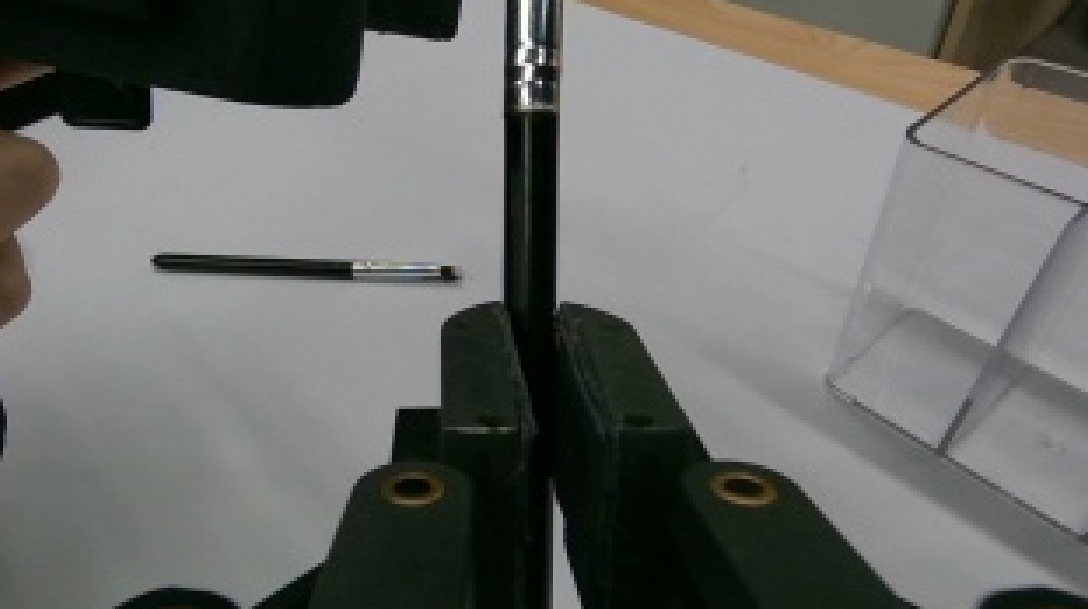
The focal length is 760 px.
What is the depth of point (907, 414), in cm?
24.3
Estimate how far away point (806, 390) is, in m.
0.267
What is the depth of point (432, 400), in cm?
28.1
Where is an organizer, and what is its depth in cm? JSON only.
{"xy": [1023, 344], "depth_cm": 19.9}
